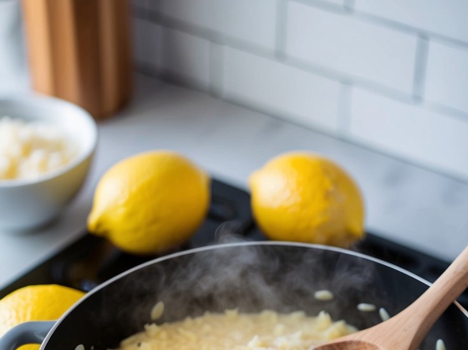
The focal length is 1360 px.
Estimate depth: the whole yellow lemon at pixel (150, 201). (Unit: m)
0.97 metres or so.
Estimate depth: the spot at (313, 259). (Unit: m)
0.89 metres or so.
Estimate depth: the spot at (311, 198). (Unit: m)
0.96 metres or so.
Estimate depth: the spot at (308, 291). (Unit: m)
0.92 metres or so.
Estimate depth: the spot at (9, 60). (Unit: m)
1.17 metres or so.
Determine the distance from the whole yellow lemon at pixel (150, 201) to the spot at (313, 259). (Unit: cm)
Estimated: 15 centimetres.
